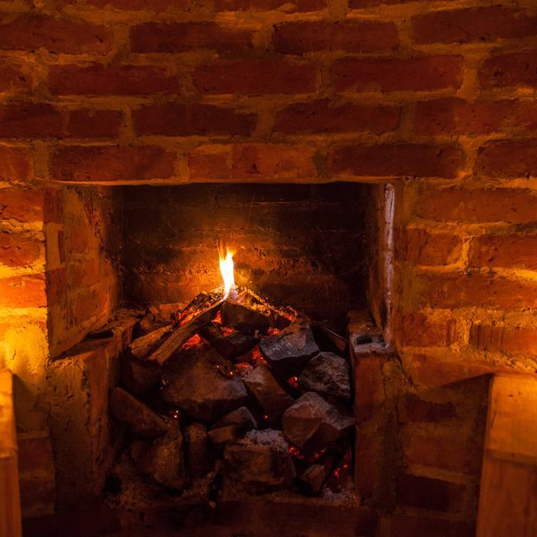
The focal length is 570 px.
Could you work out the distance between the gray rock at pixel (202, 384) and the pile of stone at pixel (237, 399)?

6.9 cm

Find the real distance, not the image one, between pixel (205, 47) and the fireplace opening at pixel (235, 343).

54.5 cm

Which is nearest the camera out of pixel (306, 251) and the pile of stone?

the pile of stone

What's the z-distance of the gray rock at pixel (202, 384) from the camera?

102.0 cm

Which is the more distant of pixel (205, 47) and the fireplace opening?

the fireplace opening

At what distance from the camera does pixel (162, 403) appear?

102.4 cm

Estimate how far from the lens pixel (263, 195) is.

117.1 cm

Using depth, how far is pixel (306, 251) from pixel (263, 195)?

14.4 cm

